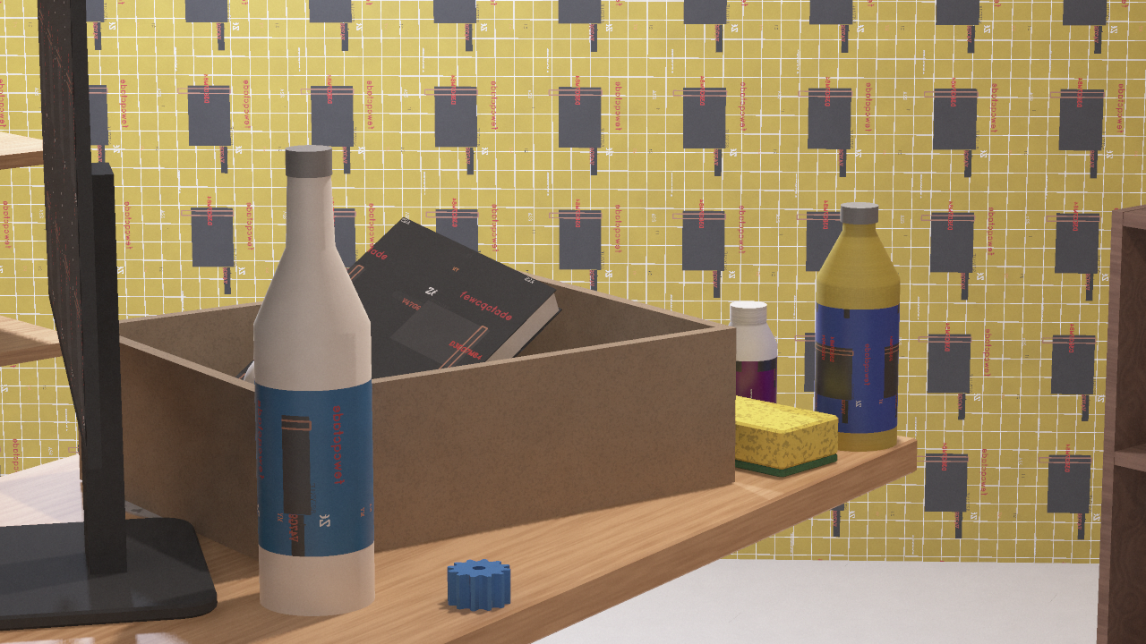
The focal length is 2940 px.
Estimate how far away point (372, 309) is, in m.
2.241
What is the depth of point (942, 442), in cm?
511.9
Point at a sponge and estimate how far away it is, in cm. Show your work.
Position in the image: (782, 437)
Opposite edges: (735, 431), (836, 452)
Span in pixels = sqrt((836 - 735)^2 + (452 - 431)^2) = 103 px
Physical span ≈ 8.3 cm
Distance from the camera = focal length * physical span / span in pixels = 2940 * 8.3 / 103 = 236.9 cm
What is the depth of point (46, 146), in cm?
211.9
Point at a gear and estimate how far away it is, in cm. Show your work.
Position in the image: (479, 585)
Opposite edges: (448, 584), (510, 584)
Span in pixels = 510 - 448 = 62 px
Physical span ≈ 4.1 cm
Distance from the camera = focal length * physical span / span in pixels = 2940 * 4.1 / 62 = 194.4 cm
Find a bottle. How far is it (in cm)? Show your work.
Position in the image: (859, 334)
Opposite edges: (855, 451), (859, 202)
Span in pixels = sqrt((859 - 855)^2 + (451 - 202)^2) = 249 px
Physical span ≈ 19.8 cm
Distance from the camera = focal length * physical span / span in pixels = 2940 * 19.8 / 249 = 233.8 cm
